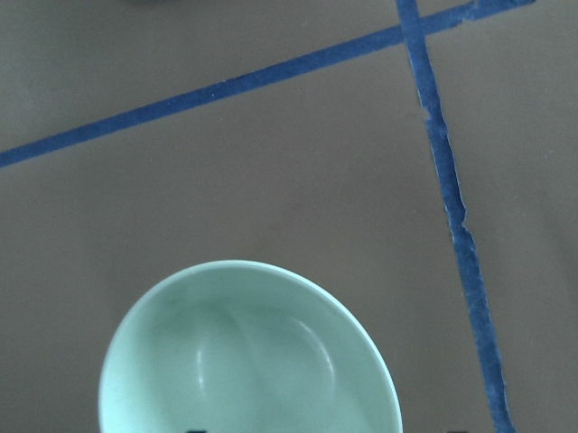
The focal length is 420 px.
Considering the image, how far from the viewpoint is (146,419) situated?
21.2 cm

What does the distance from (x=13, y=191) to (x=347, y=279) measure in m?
0.225

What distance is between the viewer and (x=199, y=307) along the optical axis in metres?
0.218

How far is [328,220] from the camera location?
0.741ft

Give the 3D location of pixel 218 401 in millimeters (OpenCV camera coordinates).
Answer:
(-39, 102, 228)

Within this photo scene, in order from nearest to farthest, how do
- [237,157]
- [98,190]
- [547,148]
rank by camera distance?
[547,148], [237,157], [98,190]

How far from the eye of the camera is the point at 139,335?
7.95 inches

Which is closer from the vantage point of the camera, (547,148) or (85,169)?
(547,148)

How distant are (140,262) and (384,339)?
0.486 ft

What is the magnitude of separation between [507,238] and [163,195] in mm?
189

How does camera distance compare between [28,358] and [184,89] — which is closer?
[184,89]

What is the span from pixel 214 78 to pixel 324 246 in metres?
0.116

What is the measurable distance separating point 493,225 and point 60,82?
0.888 feet

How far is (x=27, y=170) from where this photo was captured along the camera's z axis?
0.273 m

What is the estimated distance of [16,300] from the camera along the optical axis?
27.3cm

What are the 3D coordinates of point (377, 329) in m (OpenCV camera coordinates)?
(0.046, 0.060, 0.219)

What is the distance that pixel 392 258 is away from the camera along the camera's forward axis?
8.57 inches

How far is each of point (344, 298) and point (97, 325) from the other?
155 mm

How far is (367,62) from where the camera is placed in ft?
0.727

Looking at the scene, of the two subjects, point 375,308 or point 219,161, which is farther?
point 219,161

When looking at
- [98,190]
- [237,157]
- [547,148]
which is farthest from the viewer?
[98,190]

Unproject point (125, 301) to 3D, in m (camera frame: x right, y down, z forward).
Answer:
(-0.100, 0.053, 0.254)

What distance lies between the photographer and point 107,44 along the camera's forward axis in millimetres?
260
